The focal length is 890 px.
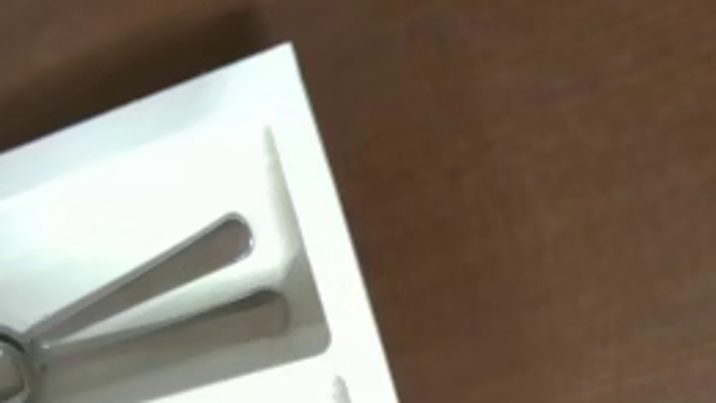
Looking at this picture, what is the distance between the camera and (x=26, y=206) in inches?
15.32

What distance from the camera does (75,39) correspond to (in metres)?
0.431

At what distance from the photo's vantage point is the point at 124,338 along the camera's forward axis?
0.412m

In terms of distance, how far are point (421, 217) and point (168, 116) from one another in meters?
0.110

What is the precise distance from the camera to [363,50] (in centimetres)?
38.8

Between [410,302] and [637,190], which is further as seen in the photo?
[410,302]

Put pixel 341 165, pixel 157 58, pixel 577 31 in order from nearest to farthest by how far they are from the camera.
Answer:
pixel 577 31, pixel 341 165, pixel 157 58

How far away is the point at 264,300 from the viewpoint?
1.288ft

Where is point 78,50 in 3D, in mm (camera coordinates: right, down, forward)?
(-130, -70, 430)

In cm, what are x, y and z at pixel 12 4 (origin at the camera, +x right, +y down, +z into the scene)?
(-16.4, -9.3, 44.2)

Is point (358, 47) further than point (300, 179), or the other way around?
point (358, 47)

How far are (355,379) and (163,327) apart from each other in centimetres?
12.0

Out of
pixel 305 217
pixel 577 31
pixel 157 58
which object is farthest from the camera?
pixel 157 58

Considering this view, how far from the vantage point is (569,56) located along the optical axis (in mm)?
362

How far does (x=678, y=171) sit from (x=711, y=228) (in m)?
0.026

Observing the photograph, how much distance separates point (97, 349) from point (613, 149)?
24.7 cm

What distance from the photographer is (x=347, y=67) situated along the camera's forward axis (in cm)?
39.0

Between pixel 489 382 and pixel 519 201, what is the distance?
0.076m

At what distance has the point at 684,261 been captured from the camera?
34.4 centimetres

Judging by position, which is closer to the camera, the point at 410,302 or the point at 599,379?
the point at 599,379

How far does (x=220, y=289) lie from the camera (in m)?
0.400

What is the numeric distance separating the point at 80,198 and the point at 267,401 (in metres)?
0.119

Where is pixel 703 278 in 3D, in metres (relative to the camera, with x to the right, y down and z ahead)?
(0.136, 0.030, 0.342)
